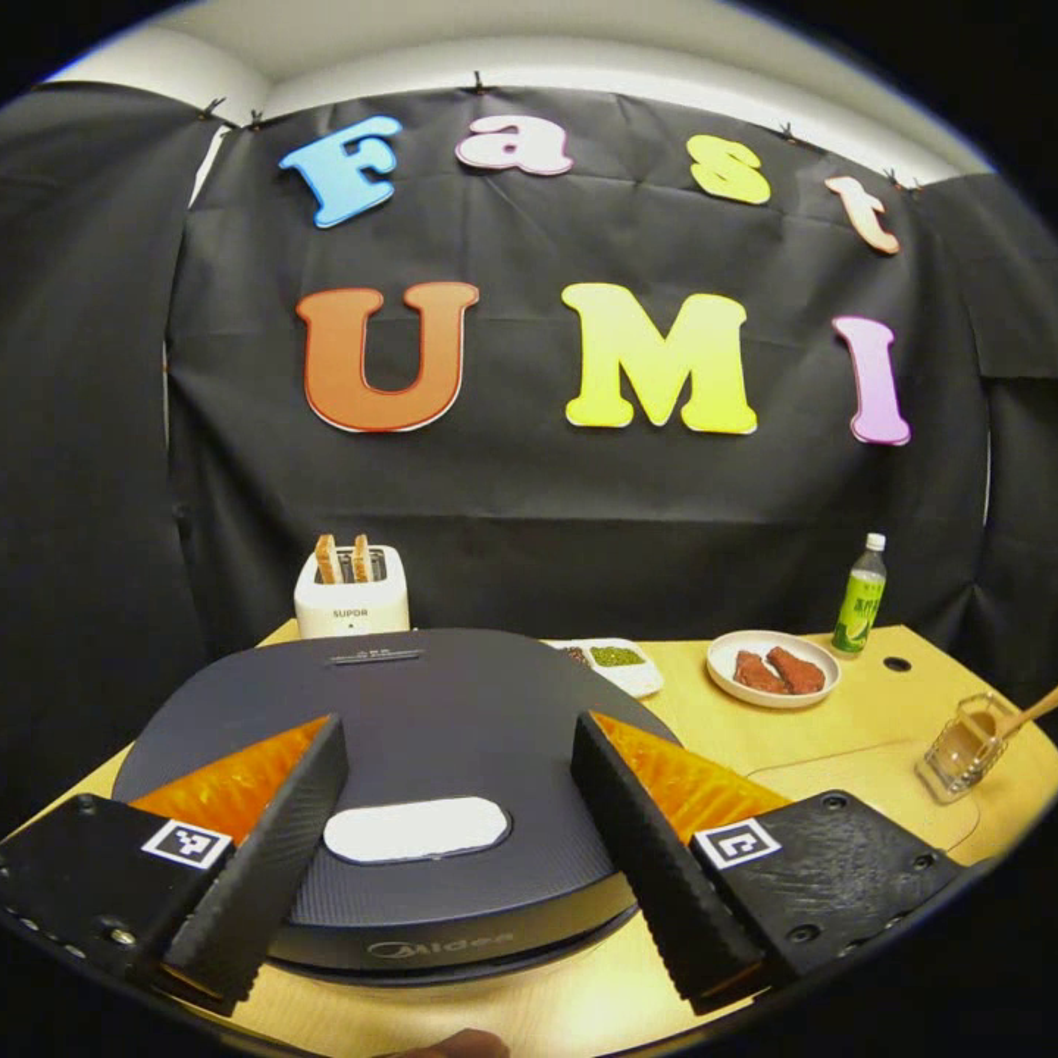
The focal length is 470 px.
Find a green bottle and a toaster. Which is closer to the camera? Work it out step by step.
Green bottle: pixel (860, 594), depth ≈ 50.9 cm
Toaster: pixel (350, 591), depth ≈ 46.1 cm
Depths: 46.1 < 50.9
Answer: toaster
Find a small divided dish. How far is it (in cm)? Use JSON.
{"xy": [617, 659], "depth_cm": 59.4}
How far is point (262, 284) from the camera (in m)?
0.72
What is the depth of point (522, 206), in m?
0.67
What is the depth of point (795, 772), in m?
0.33
